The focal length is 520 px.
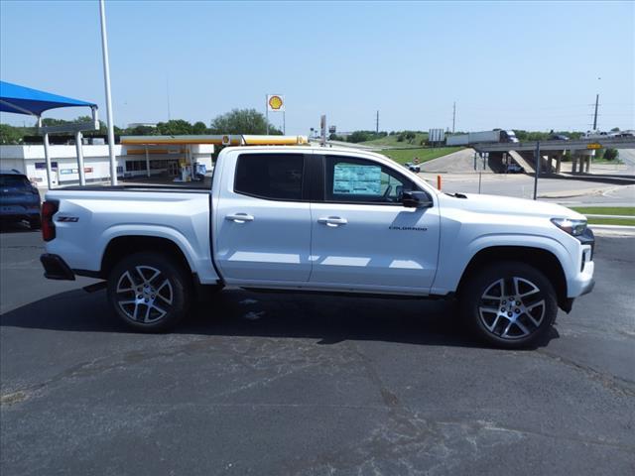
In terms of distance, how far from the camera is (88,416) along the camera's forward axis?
362 centimetres

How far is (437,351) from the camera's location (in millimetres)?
4758

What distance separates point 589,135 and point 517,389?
84.2 meters

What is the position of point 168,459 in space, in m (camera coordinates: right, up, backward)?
(-0.89, -1.32, -3.10)

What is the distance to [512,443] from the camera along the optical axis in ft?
10.7

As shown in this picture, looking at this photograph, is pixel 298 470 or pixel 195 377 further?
pixel 195 377

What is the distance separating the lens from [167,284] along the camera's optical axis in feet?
16.8

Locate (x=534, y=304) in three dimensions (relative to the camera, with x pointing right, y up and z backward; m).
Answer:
(1.97, -0.61, -4.71)

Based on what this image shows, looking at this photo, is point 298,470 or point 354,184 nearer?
point 298,470

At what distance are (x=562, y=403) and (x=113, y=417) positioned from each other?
3209 millimetres

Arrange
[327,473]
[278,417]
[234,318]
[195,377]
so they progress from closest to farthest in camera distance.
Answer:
[327,473] < [278,417] < [195,377] < [234,318]

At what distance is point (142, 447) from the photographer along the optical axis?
3.22 metres

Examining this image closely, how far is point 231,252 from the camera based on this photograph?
16.3 ft

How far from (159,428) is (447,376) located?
7.43 ft

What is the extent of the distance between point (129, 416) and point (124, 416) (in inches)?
1.3

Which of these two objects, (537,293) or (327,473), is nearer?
(327,473)

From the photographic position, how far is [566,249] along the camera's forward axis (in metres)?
4.63

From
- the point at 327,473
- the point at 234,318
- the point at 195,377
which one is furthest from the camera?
the point at 234,318

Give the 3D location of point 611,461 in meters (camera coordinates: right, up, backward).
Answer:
(1.74, -1.33, -3.08)

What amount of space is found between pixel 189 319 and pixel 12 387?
1.87 meters

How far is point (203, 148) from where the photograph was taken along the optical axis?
51.1 m

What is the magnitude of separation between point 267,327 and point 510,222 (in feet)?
8.53

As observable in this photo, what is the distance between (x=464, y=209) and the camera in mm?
4770
